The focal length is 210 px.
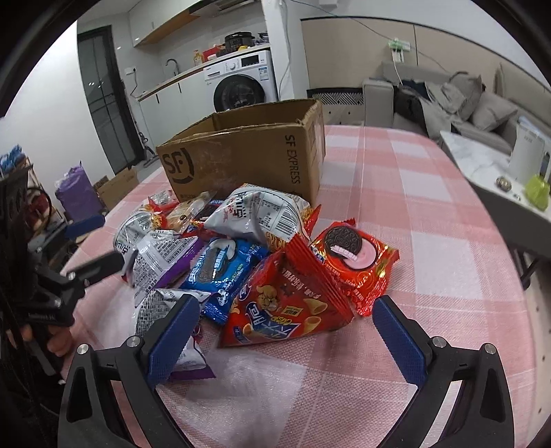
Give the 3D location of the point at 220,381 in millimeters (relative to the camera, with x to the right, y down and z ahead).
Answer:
(-49, 109, 129)

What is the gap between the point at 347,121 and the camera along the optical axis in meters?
2.008

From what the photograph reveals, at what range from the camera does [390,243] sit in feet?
0.679

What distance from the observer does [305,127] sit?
0.184 m

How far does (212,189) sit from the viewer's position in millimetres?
272

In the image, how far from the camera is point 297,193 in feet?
0.765

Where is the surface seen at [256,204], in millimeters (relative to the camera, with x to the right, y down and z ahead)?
(-26, -30, 184)

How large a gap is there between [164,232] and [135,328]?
12.8 centimetres

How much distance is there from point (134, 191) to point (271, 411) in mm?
557

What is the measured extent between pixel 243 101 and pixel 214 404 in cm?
226.5

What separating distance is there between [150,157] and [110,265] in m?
3.146

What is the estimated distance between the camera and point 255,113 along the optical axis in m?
0.334

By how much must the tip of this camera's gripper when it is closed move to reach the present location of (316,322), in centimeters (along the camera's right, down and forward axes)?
(2.0, 2.0, 0.5)

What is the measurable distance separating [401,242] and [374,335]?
11.0cm

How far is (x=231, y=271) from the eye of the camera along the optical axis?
0.176m

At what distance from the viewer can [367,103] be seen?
127.8 cm

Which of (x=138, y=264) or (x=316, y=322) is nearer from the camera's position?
(x=316, y=322)

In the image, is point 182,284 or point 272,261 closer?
point 272,261

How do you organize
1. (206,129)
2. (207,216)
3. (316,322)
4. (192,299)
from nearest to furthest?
(192,299) → (316,322) → (207,216) → (206,129)

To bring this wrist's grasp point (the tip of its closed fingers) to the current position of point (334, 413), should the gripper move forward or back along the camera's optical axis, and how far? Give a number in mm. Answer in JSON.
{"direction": "back", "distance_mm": 26}

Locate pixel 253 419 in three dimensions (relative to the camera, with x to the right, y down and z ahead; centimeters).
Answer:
(-2.2, 12.6, 10.7)

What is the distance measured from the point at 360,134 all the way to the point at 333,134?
0.071 m

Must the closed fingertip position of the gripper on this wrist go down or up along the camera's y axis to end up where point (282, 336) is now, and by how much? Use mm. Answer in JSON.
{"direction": "down", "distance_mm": 31}

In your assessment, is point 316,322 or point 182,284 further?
point 182,284

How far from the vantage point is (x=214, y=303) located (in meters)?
0.163

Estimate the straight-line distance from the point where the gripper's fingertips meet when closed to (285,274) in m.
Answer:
0.022

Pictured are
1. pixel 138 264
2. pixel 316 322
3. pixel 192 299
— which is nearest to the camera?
pixel 192 299
